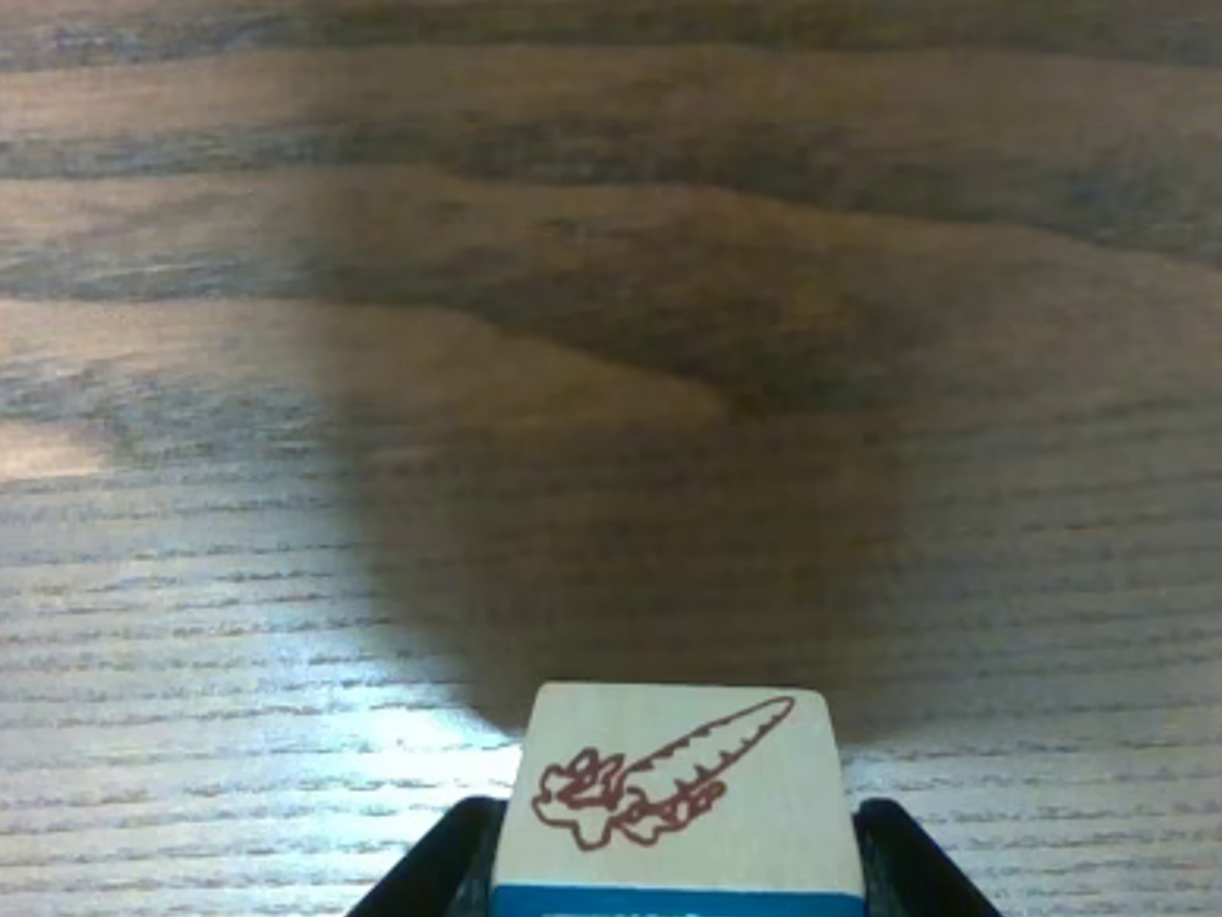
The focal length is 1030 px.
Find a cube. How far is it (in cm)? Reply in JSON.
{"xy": [678, 877], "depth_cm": 7.7}
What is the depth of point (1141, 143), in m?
0.087
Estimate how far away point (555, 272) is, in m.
0.092
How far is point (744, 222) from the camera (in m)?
0.090
